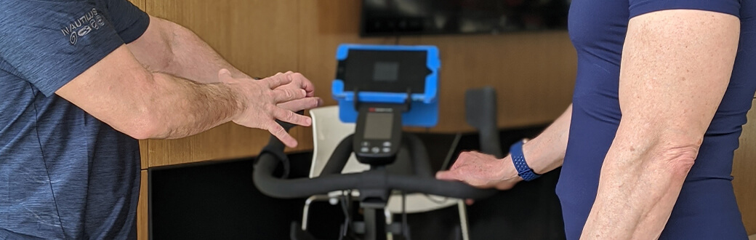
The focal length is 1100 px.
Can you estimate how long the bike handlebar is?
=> 1.6 ft
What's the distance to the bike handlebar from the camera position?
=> 7.3 ft
